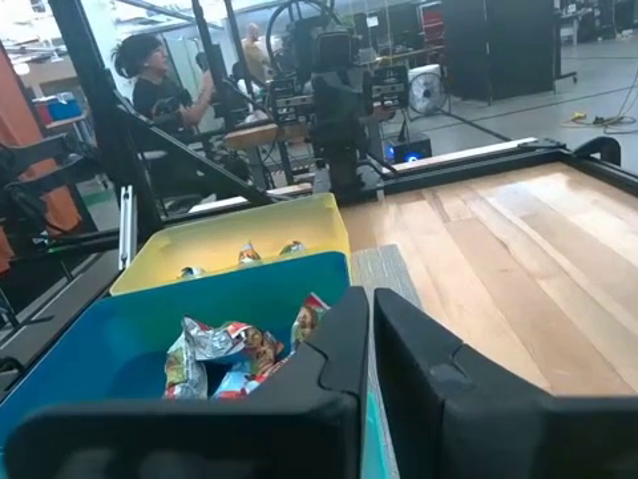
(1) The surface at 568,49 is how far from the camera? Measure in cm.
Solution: 483.1 centimetres
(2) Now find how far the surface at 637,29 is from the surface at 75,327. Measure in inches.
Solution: 235.4 inches
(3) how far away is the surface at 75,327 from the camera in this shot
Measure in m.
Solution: 0.389 metres
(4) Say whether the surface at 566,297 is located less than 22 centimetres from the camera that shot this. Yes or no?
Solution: no
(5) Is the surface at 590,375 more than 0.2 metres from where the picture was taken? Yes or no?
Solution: yes
